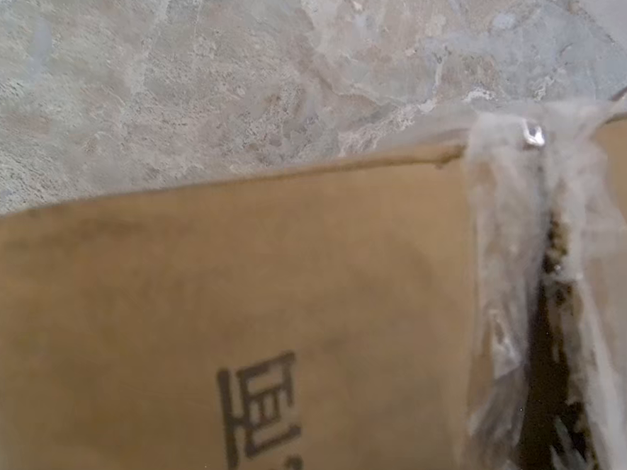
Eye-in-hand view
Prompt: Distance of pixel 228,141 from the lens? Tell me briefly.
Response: Relative to the camera, pixel 228,141 sits at a depth of 270 millimeters.

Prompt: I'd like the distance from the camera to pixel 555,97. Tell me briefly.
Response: The distance from the camera to pixel 555,97 is 496 millimeters.

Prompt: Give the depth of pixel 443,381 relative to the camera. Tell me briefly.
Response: From the lens, pixel 443,381 is about 87 millimeters away.

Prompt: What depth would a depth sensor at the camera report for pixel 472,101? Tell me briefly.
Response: The depth of pixel 472,101 is 417 millimeters.

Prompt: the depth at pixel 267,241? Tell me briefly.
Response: The range from the camera to pixel 267,241 is 64 millimeters.

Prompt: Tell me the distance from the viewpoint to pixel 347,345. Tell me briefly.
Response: Pixel 347,345 has a depth from the camera of 72 millimeters.

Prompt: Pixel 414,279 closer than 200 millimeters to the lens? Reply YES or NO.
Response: YES.

